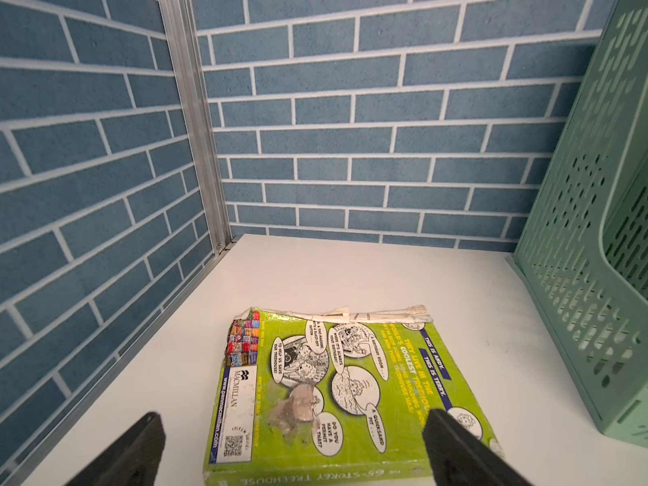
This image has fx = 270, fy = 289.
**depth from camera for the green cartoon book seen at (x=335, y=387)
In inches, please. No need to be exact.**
8 in

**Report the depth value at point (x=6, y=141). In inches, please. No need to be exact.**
8 in

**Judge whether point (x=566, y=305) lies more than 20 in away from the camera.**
no

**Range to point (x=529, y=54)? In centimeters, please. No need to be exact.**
37 cm

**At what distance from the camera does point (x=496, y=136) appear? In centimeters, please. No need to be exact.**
42 cm

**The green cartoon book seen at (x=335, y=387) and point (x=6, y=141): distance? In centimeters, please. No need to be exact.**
34 cm

